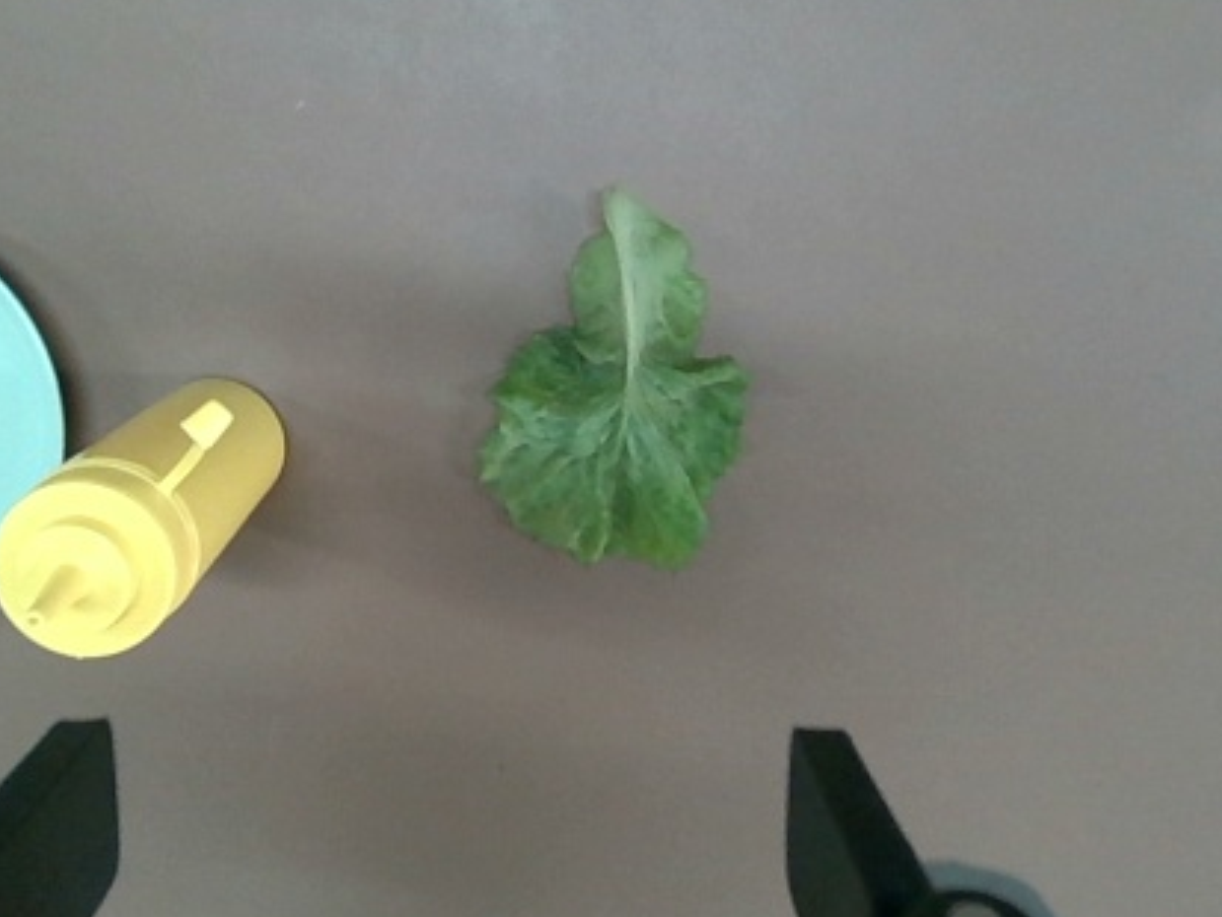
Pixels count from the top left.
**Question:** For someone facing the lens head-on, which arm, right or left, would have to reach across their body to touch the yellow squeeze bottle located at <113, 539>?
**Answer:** Left.

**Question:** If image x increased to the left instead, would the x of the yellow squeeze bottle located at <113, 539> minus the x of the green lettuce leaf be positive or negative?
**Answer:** Positive.

